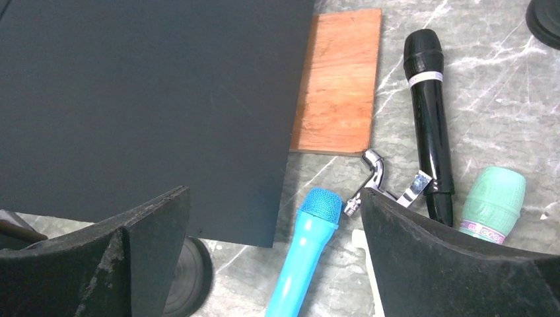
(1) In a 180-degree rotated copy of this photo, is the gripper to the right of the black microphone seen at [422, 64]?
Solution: Yes.
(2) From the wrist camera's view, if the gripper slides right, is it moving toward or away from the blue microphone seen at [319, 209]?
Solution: Toward.
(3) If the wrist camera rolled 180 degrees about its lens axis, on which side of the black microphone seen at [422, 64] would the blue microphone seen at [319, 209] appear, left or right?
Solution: Right.
